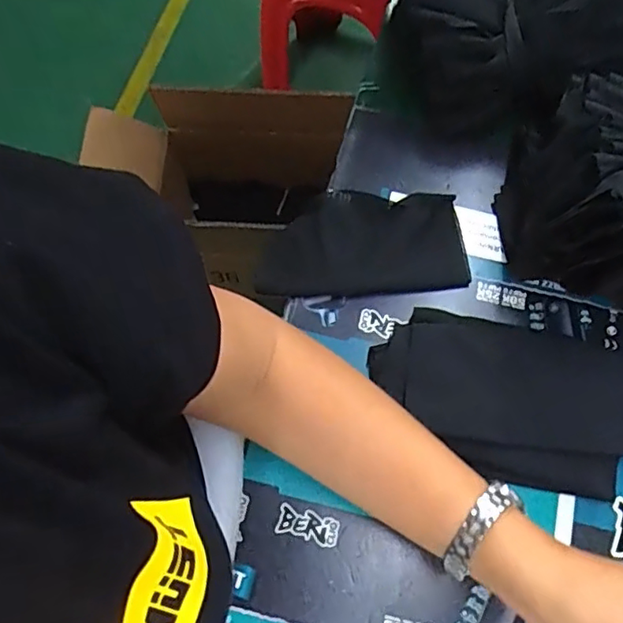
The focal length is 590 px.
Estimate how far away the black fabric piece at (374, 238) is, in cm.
47.5
